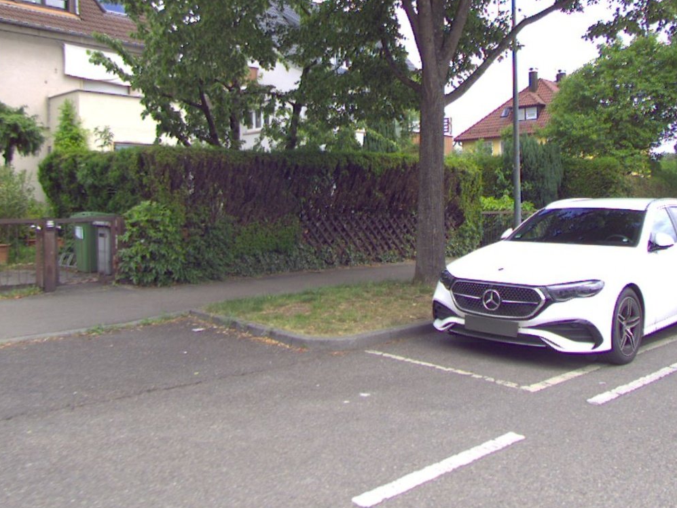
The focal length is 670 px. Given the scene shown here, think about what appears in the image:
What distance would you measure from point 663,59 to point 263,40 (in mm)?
18224

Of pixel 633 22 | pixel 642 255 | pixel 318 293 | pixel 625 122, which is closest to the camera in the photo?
pixel 642 255

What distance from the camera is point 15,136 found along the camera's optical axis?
1426 cm

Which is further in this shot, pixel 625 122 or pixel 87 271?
pixel 625 122

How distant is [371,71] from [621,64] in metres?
15.7

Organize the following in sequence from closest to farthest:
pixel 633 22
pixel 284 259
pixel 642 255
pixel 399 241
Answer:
pixel 642 255, pixel 633 22, pixel 284 259, pixel 399 241

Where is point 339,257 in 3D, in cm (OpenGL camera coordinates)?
(1, -6, -1320)

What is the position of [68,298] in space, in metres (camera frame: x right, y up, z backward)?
(-3.60, -0.57, -8.90)

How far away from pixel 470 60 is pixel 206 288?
5630 millimetres

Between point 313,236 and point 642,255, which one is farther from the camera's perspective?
point 313,236

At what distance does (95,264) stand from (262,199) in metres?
3.04

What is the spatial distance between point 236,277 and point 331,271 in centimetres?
181

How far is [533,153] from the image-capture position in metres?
22.0

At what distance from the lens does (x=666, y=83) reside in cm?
2436

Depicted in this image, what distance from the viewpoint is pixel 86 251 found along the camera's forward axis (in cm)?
1126

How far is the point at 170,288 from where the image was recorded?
9.95 meters

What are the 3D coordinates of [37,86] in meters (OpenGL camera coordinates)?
(-9.61, 5.12, -20.68)

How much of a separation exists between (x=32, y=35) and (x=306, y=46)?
12.9 metres

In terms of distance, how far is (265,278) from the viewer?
437 inches

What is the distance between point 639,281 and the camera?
6633 mm

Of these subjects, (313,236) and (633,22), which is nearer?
(633,22)

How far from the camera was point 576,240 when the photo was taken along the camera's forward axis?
24.2 ft

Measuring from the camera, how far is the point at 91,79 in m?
22.1
